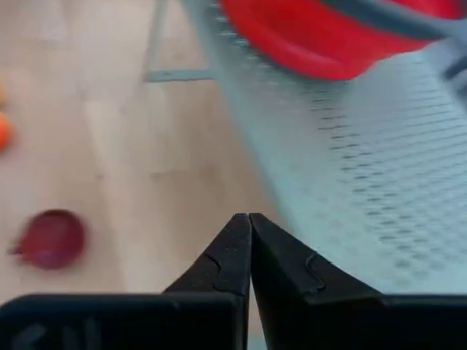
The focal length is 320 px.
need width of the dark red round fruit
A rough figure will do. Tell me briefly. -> The real-world width of the dark red round fruit is close to 5 centimetres.
